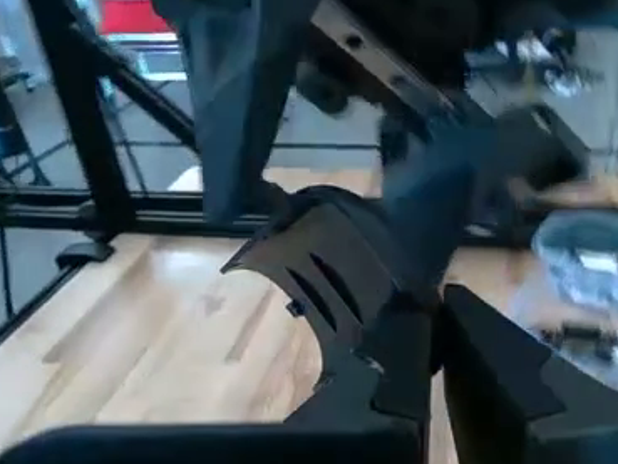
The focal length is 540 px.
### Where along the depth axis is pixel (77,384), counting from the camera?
47.7 centimeters

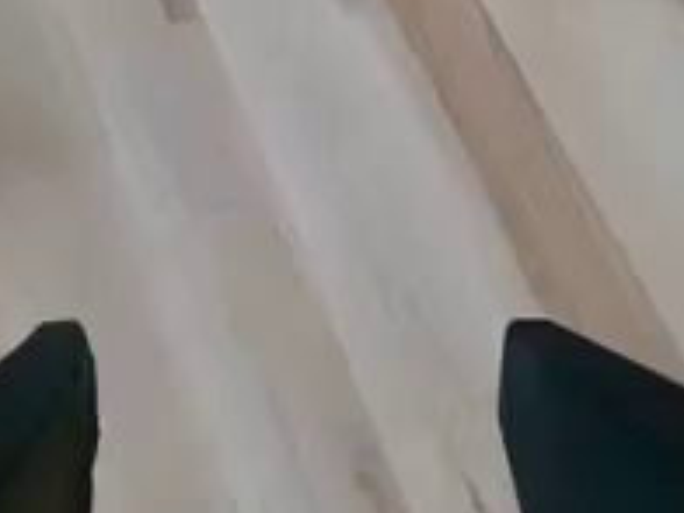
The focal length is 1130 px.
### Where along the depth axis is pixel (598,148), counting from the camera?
36.0 centimeters

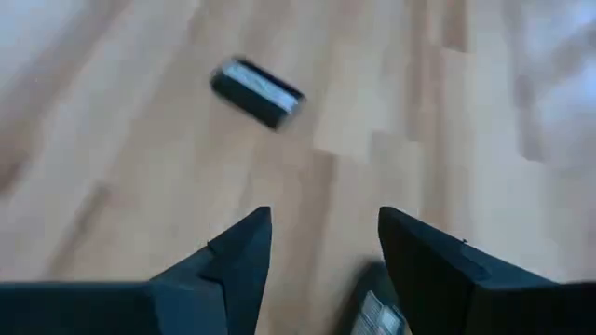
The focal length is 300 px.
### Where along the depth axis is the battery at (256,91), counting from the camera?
23.2 centimeters

